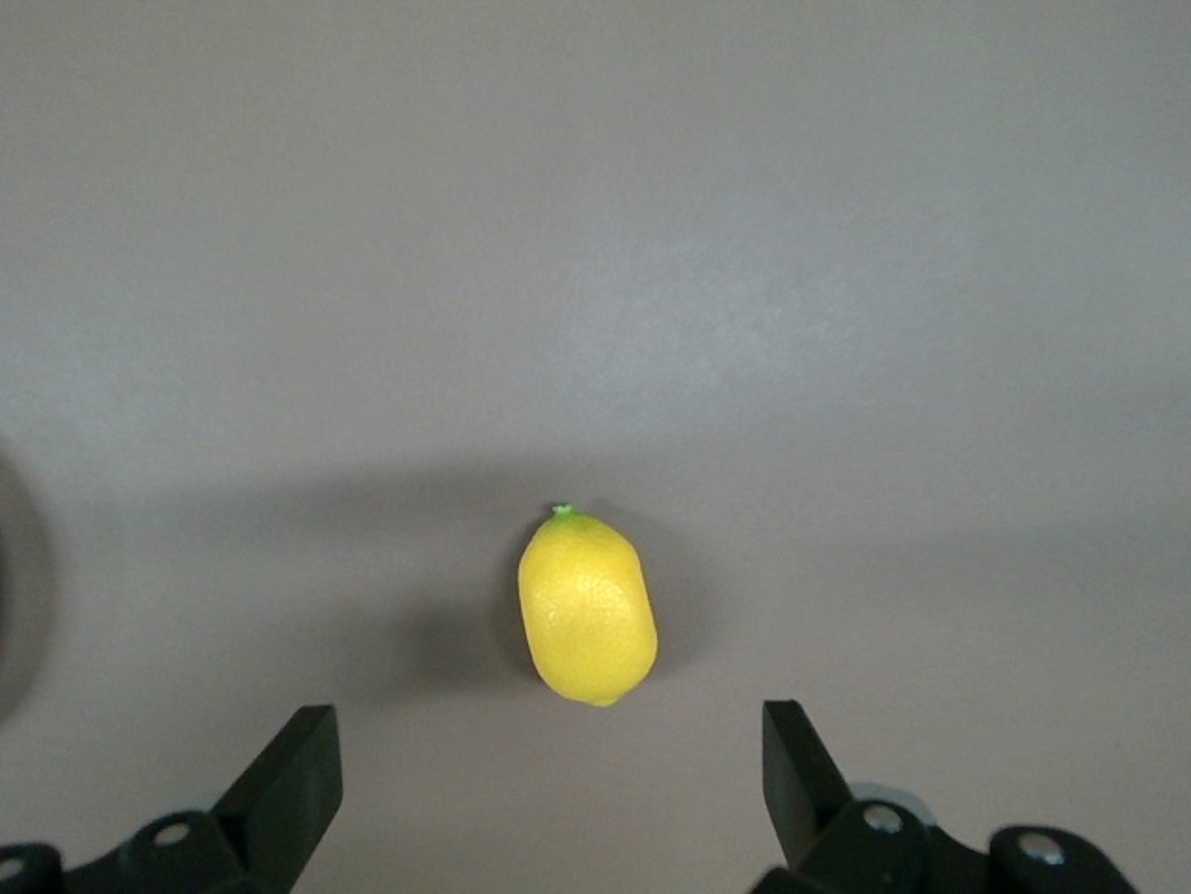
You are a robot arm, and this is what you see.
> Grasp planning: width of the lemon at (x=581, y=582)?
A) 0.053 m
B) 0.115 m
A
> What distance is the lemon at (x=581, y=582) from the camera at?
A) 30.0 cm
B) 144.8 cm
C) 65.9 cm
A
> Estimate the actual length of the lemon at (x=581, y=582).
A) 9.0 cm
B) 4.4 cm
A
